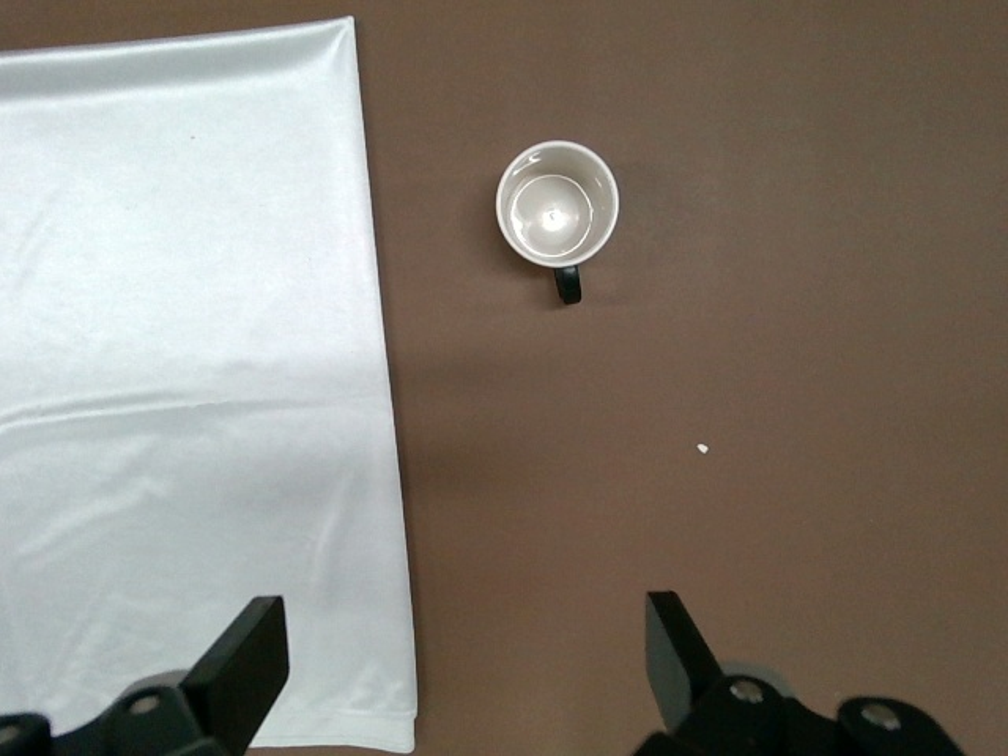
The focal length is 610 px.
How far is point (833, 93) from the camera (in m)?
0.526
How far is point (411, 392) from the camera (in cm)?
58.1
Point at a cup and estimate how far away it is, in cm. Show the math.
Position in the image: (558, 196)
Edge pixels: (530, 260), (583, 147)
Span in pixels = sqrt((583 - 530)**2 + (260 - 147)**2) = 125 px
Actual span ~ 10.4 cm
Distance = focal length * actual span / span in pixels = 610 * 10.4 / 125 = 50.8 cm
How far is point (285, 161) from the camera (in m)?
0.550
